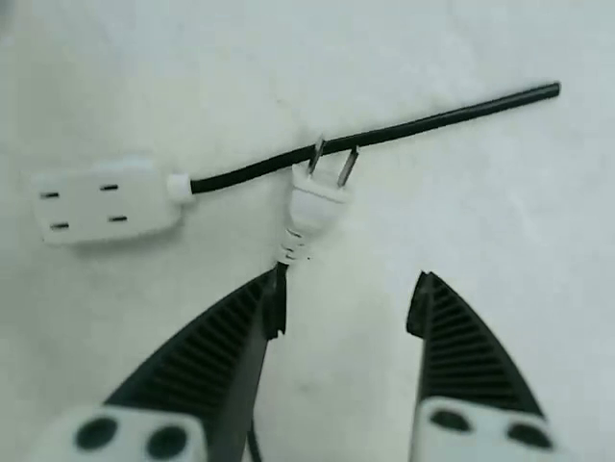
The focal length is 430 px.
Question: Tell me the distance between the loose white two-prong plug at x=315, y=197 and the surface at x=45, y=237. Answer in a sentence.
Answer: The estimated distance from the surface at x=45, y=237 to the loose white two-prong plug at x=315, y=197 is 9.8 centimeters.

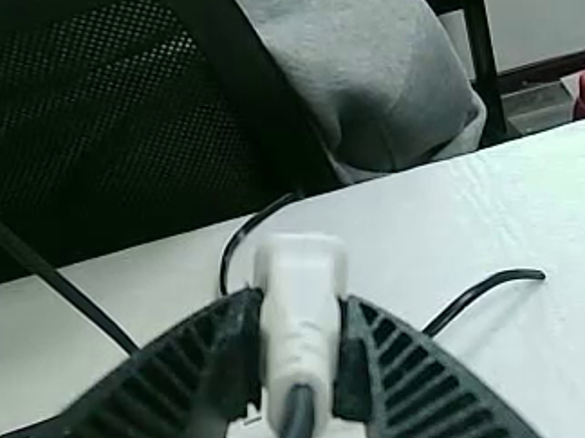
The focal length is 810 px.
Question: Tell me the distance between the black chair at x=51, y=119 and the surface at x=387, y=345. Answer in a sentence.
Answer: The estimated distance from the surface at x=387, y=345 to the black chair at x=51, y=119 is 43.2 centimeters.

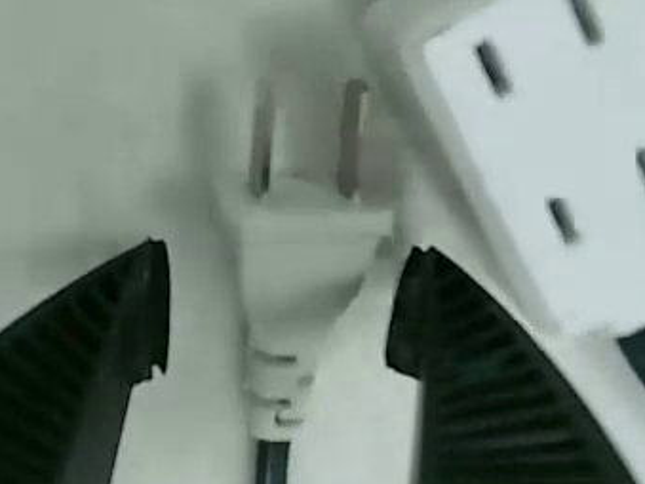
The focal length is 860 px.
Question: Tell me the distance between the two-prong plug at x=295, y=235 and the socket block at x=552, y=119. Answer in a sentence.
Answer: The estimated distance from the socket block at x=552, y=119 to the two-prong plug at x=295, y=235 is 3.6 centimeters.

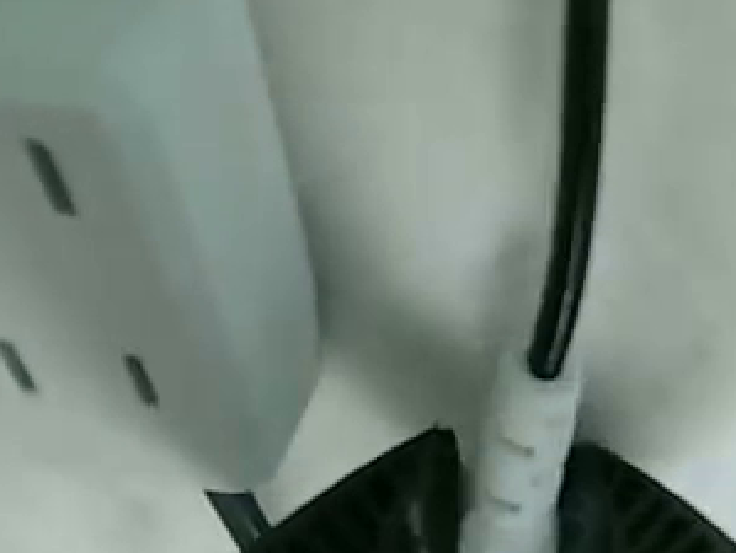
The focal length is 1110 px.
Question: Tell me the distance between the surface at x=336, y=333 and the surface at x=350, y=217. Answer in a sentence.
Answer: The estimated distance from the surface at x=350, y=217 to the surface at x=336, y=333 is 1.5 centimeters.

